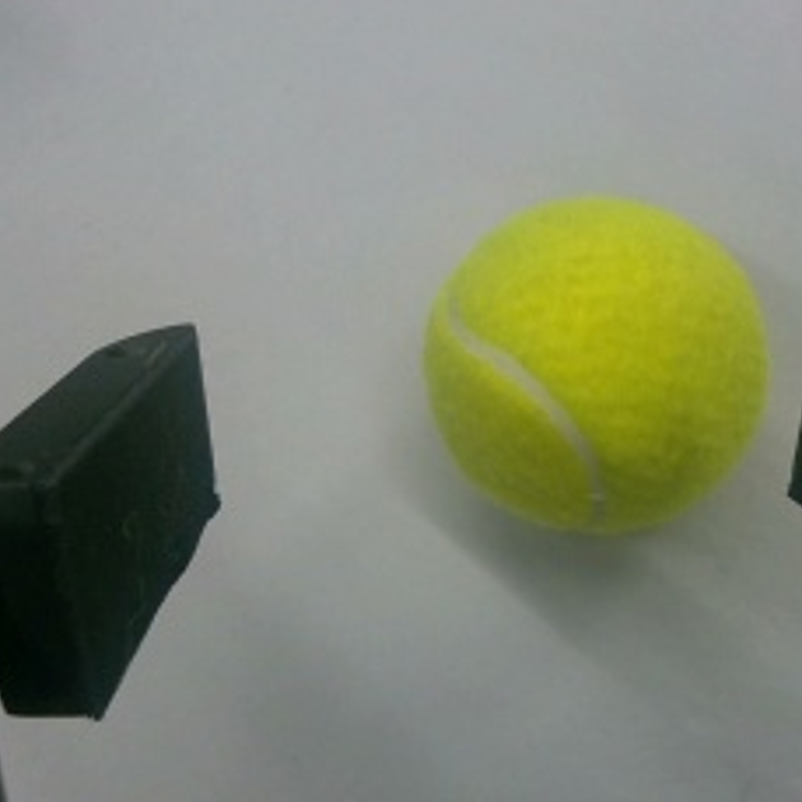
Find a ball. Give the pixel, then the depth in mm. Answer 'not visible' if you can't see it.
(x=593, y=362), 121 millimeters
